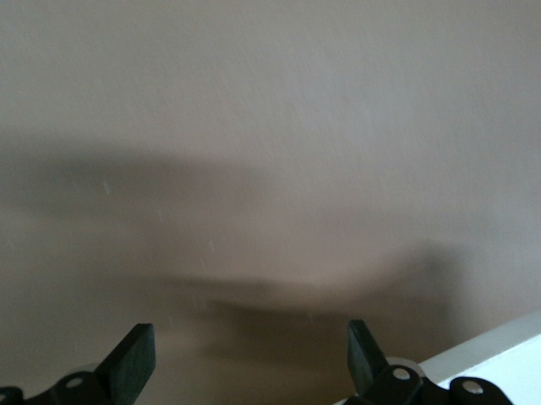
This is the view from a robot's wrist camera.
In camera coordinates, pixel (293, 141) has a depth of 7.0in.
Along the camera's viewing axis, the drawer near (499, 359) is 6.4in out.
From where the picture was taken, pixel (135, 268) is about 7.1in away.
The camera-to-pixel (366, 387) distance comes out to 4.5in.
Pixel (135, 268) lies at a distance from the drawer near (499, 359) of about 7.7in.
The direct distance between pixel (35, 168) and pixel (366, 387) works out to 7.0in.
